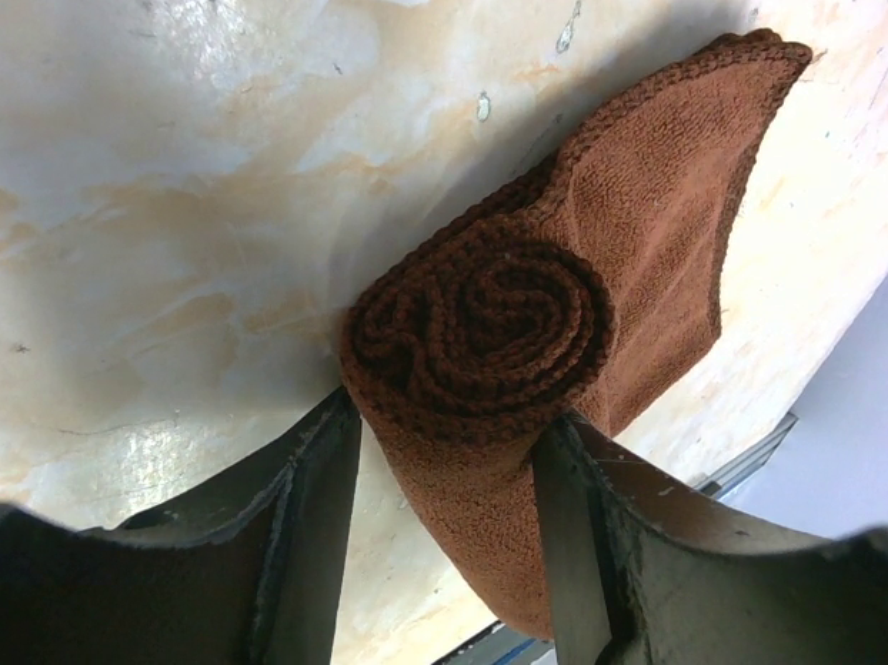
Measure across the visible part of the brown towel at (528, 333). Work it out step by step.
Actual span ≈ 12.8 cm
Edges: (423, 523), (679, 62)
Apparent span = √((679 - 423)² + (523 - 62)²) = 527 px
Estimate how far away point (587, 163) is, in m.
0.141
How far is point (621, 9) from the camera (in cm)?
13.7
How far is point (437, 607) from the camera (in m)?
0.284
